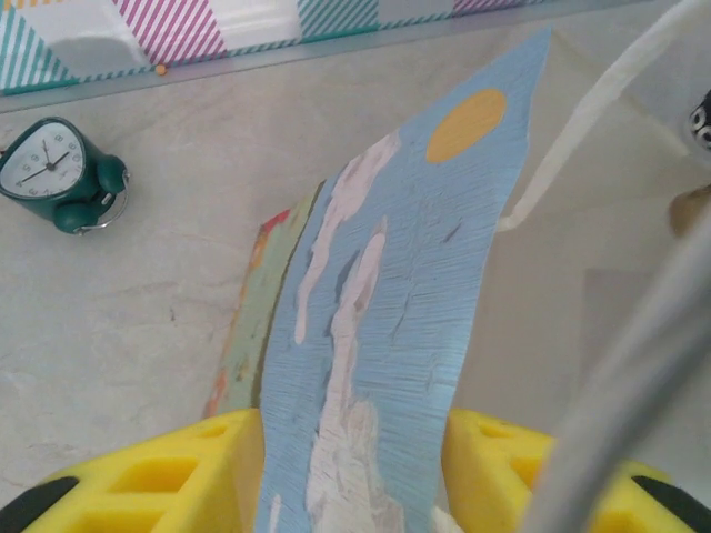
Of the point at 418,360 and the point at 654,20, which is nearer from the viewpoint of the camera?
the point at 418,360

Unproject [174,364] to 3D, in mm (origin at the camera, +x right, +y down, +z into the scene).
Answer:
(-153, 85, 381)

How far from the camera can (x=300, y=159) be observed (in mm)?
438

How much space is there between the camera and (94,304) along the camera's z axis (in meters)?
0.40

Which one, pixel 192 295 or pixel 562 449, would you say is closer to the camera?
pixel 562 449

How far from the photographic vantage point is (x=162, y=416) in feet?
1.21

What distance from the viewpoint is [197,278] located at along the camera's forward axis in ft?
1.33

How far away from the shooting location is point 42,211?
15.35 inches

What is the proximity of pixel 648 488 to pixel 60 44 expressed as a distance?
1.919 ft

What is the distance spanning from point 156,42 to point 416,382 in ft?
1.66

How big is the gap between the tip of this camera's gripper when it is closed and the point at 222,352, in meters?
0.31

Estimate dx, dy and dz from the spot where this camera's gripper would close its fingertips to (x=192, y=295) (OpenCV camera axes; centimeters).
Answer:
(-14.4, -1.0, 30.6)

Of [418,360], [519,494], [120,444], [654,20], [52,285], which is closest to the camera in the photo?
[519,494]

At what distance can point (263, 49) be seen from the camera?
49.8 centimetres

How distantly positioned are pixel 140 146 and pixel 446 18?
0.37m

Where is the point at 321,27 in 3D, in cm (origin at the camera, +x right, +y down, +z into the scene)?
(-3.1, -27.1, 48.7)

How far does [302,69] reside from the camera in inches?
18.56

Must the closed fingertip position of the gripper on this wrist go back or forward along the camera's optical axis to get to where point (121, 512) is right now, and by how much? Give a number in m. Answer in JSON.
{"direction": "back", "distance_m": 0.035}

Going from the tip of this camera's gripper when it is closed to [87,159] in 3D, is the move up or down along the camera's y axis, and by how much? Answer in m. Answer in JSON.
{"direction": "up", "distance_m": 0.133}

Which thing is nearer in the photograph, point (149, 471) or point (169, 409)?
point (149, 471)

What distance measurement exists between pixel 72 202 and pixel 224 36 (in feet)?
0.80

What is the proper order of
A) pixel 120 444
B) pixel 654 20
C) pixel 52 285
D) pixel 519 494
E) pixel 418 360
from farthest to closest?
pixel 654 20 > pixel 52 285 > pixel 120 444 > pixel 418 360 > pixel 519 494

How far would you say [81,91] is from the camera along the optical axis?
1.612ft

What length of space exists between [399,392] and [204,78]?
1.540 feet

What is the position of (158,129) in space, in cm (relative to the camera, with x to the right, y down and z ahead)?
(-20.1, -14.6, 45.5)

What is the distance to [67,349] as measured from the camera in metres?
0.39

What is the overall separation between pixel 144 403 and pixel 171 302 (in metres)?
0.09
